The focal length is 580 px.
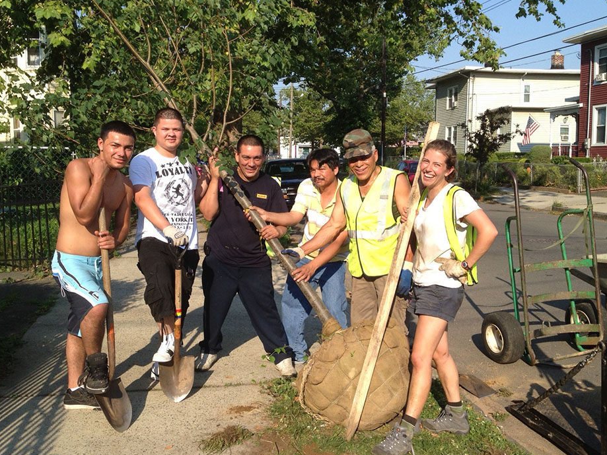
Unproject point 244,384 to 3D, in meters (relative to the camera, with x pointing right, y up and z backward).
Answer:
(-0.47, -1.25, -4.66)

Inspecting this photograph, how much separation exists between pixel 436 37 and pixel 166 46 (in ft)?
33.0

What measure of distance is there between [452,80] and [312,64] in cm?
3484

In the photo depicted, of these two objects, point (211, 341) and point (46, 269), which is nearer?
point (211, 341)

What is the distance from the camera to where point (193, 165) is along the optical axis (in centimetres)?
456

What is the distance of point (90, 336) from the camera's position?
13.1ft

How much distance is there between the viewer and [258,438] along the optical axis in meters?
3.74

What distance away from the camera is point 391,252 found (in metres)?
4.28

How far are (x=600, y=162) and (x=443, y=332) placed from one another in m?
22.8

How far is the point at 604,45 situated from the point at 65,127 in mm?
30144

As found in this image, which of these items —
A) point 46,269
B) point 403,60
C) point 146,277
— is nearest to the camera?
point 146,277

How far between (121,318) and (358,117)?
2186 cm

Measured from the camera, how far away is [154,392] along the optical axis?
177 inches

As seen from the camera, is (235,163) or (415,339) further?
(235,163)

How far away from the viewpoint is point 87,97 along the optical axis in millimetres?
4659

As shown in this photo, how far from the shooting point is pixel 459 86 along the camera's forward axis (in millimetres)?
43456

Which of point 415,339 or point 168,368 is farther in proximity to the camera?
point 168,368

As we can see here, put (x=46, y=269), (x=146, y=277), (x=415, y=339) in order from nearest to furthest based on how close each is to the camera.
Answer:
(x=415, y=339) < (x=146, y=277) < (x=46, y=269)

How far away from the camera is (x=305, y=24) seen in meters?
10.1

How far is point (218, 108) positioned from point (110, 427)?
9.87 feet

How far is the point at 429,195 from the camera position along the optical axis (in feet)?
12.4

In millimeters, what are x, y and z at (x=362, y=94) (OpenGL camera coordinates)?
(2910, 6606, -28748)

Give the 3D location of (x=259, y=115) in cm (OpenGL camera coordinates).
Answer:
(-42, 107, -554)
